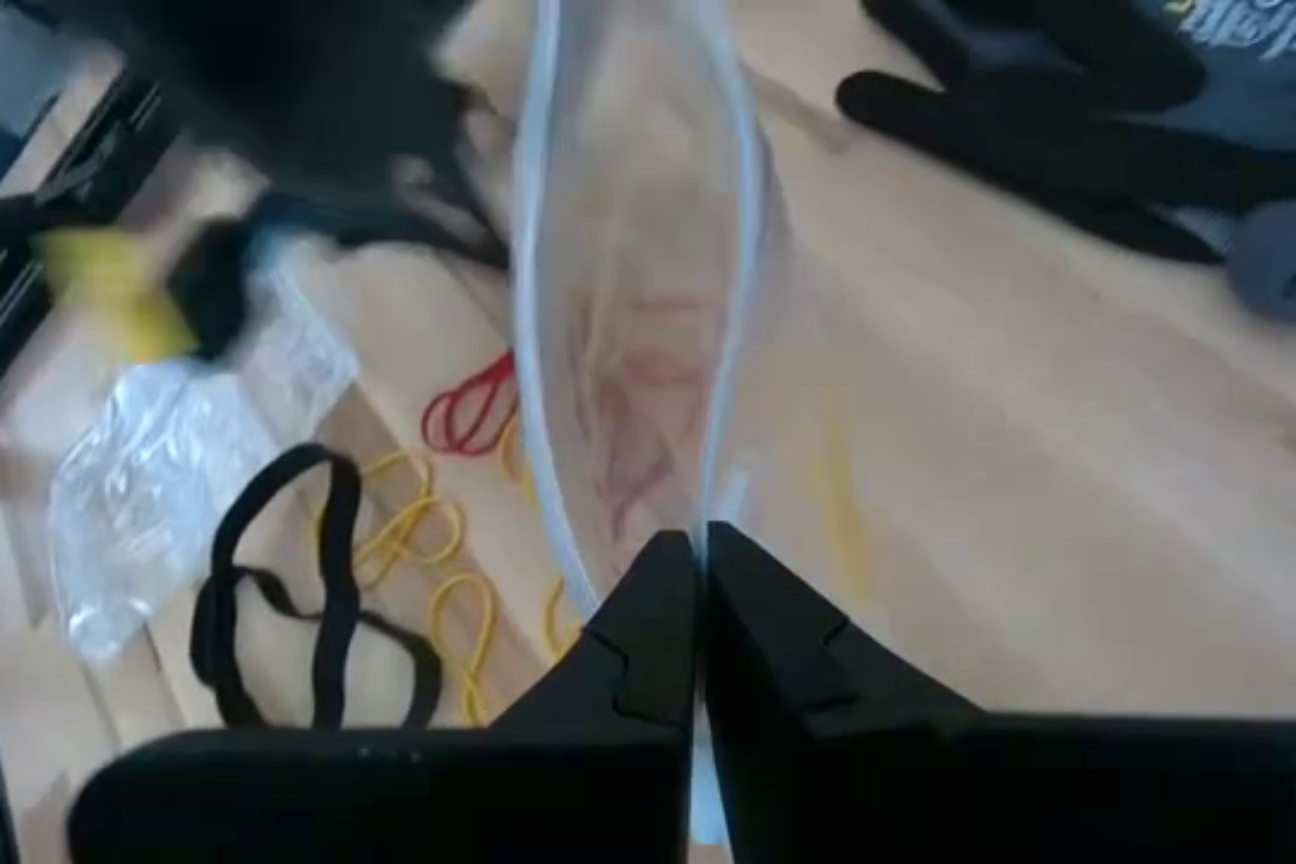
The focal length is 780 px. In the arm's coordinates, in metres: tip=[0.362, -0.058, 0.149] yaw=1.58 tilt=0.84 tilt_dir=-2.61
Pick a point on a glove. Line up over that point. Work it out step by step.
Glove: at (1167, 116)
Going straight down, the gripper lands at: (899, 643)
Error right in the image ≈ 0.094 m
Error up in the image ≈ 0.142 m
Image right, in the arm's axes = (cos(yaw), sin(yaw)) = (cos(1.58), sin(1.58)) = (-0.009, 1.000)
Image up, in the arm's axes = (-sin(yaw), cos(yaw)) = (-1.000, -0.009)
Move = error right × image right + error up × image up = 0.094 × (-0.009, 1.000) + 0.142 × (-1.000, -0.009) = (-0.143, 0.093) m
New position = tip + move = (0.362, -0.058) + (-0.143, 0.093) = (0.219, 0.035) m
Length of the move = √((-0.143)² + 0.093²) = 0.171 m
Lined up before moving (within 0.02 m)? 0.171 ≥ 0.02, so no
